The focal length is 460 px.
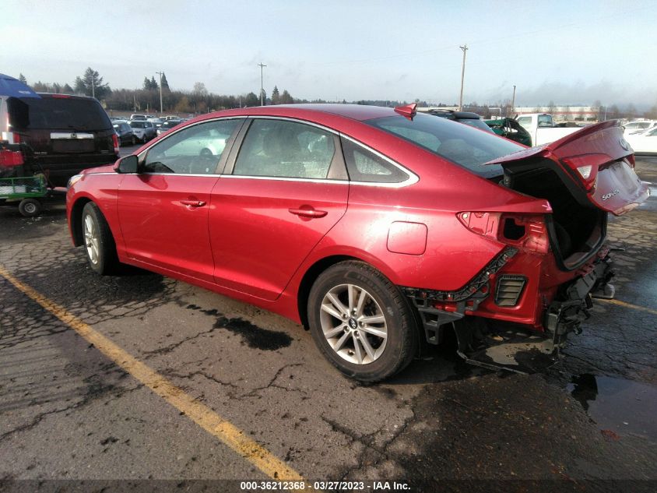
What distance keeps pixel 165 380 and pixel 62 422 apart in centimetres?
59

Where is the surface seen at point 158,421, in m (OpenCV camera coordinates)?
(-0.93, 0.96, 2.53)

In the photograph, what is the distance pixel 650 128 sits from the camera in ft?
71.5

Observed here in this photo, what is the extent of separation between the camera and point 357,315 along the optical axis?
2.82 meters

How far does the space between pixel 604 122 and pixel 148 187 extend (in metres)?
3.41

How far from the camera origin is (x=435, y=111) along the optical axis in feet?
50.4

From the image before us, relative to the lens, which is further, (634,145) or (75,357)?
(634,145)

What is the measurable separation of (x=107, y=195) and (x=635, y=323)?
476 centimetres

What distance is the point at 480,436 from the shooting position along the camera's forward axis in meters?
2.42

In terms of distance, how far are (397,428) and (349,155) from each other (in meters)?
1.61

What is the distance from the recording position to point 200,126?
12.5 feet

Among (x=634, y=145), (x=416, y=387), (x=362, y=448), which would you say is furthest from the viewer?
(x=634, y=145)

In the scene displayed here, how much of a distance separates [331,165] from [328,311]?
92cm

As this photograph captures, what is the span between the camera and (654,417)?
2.54m

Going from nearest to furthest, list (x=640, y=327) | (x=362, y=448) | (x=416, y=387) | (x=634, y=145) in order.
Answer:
(x=362, y=448) < (x=416, y=387) < (x=640, y=327) < (x=634, y=145)

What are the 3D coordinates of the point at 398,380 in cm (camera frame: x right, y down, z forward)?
(45, 85, 293)

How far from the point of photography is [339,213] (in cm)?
277

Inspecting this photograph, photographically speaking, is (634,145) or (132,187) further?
(634,145)

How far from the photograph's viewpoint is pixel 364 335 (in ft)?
9.27

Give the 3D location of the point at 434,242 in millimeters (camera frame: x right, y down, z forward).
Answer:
(559, -21, 2439)

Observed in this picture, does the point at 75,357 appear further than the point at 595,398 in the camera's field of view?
Yes

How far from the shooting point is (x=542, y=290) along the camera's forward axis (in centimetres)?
246

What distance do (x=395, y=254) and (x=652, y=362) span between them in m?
2.03
